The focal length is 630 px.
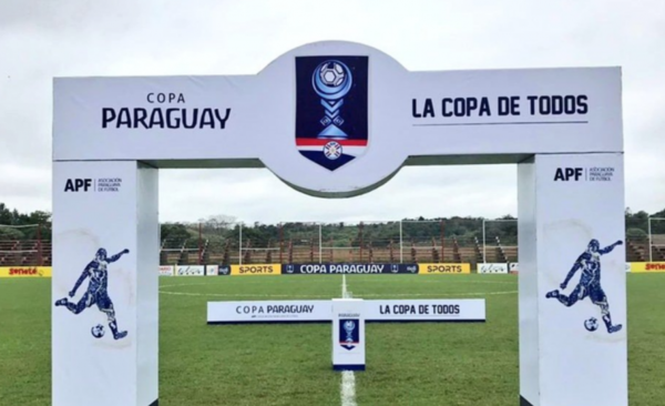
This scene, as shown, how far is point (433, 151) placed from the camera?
4391 mm

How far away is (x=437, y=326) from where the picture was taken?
11609 millimetres

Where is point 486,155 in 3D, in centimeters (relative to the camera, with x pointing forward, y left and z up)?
(446, -109, 33)

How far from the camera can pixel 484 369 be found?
26.1 feet

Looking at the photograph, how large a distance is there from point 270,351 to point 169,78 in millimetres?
5788

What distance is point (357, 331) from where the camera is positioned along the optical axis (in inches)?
302

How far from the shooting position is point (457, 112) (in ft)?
14.4

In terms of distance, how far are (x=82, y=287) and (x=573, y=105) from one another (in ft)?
12.0

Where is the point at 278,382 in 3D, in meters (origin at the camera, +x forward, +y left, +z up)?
(7.31, 0.62, -2.08)

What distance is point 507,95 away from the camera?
4.38 metres

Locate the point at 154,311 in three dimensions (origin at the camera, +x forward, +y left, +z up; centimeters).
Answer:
(482, 136, -83)

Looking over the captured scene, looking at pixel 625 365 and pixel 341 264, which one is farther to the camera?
pixel 341 264

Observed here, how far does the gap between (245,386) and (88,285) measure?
10.3 feet

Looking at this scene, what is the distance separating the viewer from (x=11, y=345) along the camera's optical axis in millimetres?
10148

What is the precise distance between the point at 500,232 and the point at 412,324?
2959 centimetres

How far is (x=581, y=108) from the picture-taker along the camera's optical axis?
434 centimetres

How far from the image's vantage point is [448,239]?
40000 mm

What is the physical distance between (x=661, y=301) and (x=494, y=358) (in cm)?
1031

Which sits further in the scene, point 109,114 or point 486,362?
point 486,362

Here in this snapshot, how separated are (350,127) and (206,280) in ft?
87.2

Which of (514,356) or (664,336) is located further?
(664,336)

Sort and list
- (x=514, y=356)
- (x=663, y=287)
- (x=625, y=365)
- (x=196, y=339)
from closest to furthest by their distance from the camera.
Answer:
(x=625, y=365) → (x=514, y=356) → (x=196, y=339) → (x=663, y=287)

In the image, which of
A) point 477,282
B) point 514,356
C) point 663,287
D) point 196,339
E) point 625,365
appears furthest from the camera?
point 477,282
